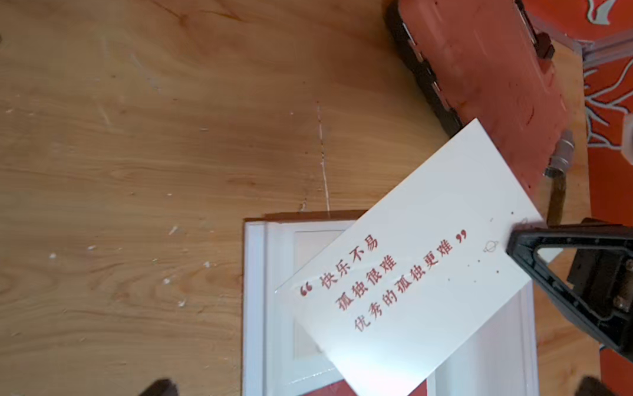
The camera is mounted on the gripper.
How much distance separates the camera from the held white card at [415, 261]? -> ~22.4cm
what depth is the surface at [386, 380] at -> ~23.2cm
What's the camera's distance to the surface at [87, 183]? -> ~26.4cm
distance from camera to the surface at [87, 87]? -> ~26.5cm
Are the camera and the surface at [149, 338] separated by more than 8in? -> yes
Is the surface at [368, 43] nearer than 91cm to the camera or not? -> yes
